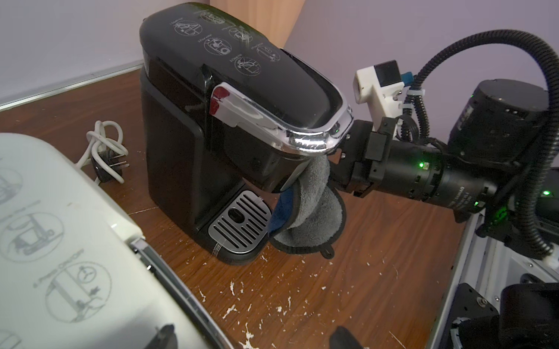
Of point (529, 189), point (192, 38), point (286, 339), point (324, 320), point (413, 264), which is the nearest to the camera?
point (192, 38)

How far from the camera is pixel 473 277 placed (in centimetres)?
50.7

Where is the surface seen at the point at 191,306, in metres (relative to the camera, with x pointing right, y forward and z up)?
(-0.037, 0.099, -0.052)

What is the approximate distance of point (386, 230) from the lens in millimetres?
498

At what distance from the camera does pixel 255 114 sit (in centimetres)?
20.5

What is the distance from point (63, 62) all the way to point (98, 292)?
1.728 feet

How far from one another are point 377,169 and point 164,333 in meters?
0.229

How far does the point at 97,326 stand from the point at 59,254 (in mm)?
32

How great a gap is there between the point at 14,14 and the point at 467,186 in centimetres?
62.3

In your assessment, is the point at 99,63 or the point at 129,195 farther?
the point at 99,63

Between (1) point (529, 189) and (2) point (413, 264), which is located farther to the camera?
(2) point (413, 264)

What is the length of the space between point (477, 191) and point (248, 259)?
0.896ft

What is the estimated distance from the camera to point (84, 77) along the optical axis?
0.451 m

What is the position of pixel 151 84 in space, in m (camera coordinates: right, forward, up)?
(-0.128, 0.237, 0.083)

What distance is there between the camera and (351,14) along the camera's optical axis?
0.577m

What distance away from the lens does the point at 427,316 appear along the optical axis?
42.3 centimetres

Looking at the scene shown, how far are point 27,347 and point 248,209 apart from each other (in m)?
0.323

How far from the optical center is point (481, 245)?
56.4cm

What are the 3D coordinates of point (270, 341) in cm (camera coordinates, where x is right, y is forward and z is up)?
(-1.3, 31.5, -20.1)

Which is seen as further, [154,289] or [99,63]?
[99,63]

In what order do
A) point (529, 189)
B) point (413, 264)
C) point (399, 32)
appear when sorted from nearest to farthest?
point (529, 189), point (413, 264), point (399, 32)

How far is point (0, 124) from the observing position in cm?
34.5

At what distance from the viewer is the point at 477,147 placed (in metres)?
0.248
